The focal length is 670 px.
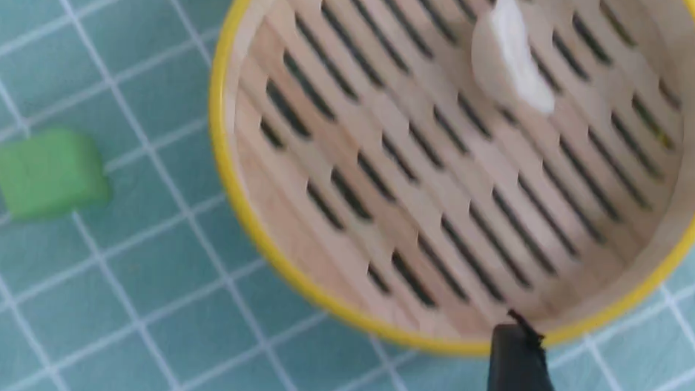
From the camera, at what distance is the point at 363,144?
303mm

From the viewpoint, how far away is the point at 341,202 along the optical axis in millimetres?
301

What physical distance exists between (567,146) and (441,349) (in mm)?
108

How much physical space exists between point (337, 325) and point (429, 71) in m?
0.130

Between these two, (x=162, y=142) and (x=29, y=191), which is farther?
(x=162, y=142)

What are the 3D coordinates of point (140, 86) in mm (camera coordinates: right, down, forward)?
(-100, -53, 334)

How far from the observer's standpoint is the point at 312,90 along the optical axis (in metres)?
0.310

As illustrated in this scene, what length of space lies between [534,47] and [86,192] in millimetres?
209

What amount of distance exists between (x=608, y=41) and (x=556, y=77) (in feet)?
0.090

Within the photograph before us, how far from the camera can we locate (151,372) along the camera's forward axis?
12.86 inches

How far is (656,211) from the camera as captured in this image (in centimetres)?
28.6

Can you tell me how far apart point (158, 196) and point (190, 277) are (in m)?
0.042

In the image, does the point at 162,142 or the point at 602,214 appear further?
the point at 162,142

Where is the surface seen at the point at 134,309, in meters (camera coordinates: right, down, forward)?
(-0.101, 0.054, 0.328)

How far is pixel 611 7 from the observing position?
0.295m

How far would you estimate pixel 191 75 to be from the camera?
33.4 cm

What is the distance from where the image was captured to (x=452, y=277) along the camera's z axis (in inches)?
11.71

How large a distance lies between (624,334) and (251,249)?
0.191 meters

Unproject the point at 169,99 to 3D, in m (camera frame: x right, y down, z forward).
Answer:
(-0.086, -0.047, 0.334)

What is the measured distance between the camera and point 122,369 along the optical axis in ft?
1.072

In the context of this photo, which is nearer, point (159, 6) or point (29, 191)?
point (29, 191)
